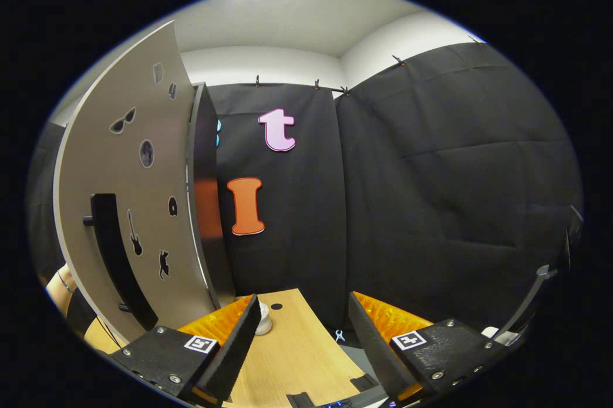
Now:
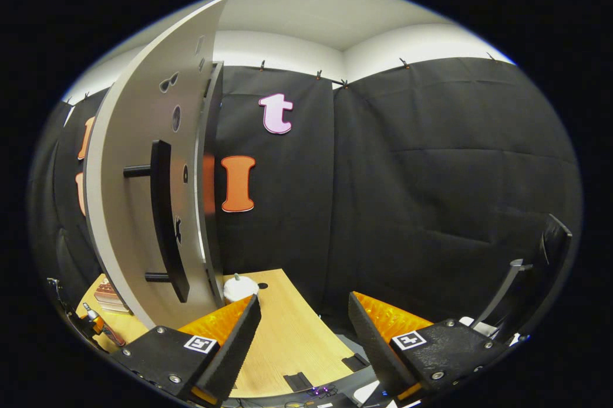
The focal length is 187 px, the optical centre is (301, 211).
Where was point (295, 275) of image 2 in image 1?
[311, 295]
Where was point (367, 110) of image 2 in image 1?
[371, 116]
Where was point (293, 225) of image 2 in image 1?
[307, 244]
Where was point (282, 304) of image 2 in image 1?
[294, 324]
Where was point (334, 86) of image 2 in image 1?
[335, 94]
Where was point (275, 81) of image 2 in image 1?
[273, 96]
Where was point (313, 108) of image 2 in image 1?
[316, 120]
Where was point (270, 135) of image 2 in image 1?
[275, 153]
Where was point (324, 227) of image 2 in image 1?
[341, 243]
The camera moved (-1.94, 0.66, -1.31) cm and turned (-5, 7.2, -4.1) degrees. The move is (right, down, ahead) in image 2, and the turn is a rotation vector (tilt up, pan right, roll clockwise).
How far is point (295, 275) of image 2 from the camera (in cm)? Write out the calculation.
Match in image 1: (311, 295)
Lens distortion: too large to triangulate
Estimated depth ≈ 36.1 cm
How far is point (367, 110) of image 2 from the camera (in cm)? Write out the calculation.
Match in image 1: (371, 116)
Lens distortion: too large to triangulate
Estimated depth ≈ 27.1 cm
